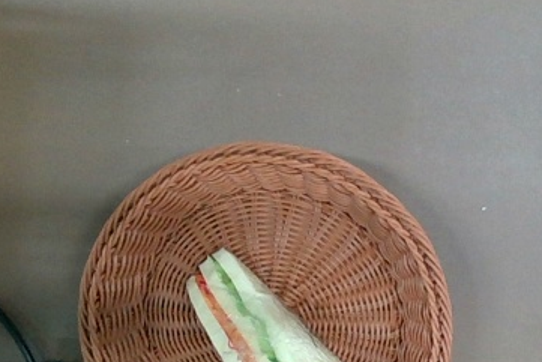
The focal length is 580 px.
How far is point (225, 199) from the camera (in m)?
0.476
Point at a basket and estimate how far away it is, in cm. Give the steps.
Pixel: (386, 242)
Edge pixels: (80, 322), (451, 322)
Apparent span = 451 - 80 = 371 px
Physical span ≈ 28.9 cm
Distance from the camera = focal length · physical span / apparent span = 580 · 28.9 / 371 = 45.2 cm
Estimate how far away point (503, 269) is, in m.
0.493
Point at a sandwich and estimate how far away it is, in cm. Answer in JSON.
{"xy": [264, 341], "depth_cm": 41.1}
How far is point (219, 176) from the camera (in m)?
0.445
